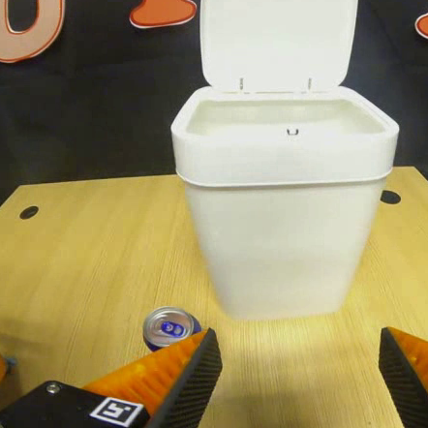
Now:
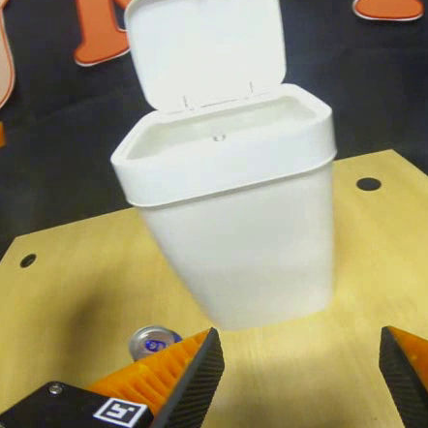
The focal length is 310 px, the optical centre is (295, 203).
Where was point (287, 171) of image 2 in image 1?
[347, 177]
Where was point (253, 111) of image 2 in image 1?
[305, 106]
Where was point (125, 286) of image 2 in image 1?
[131, 257]
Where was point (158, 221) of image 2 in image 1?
[202, 201]
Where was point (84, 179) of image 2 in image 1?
[107, 139]
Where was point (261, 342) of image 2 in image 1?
[269, 336]
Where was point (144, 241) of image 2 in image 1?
[159, 214]
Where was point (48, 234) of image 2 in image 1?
[55, 189]
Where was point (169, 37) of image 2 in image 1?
[243, 18]
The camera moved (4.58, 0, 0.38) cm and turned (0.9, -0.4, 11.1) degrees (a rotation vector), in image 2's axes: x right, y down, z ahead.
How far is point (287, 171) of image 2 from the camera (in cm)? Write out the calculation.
Same point in image 1: (347, 177)
Lens distortion: too large to triangulate
Depth ≈ 24.6 cm
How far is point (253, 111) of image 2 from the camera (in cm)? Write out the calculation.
Same point in image 1: (305, 106)
Lens distortion: too large to triangulate
Depth ≈ 39.3 cm
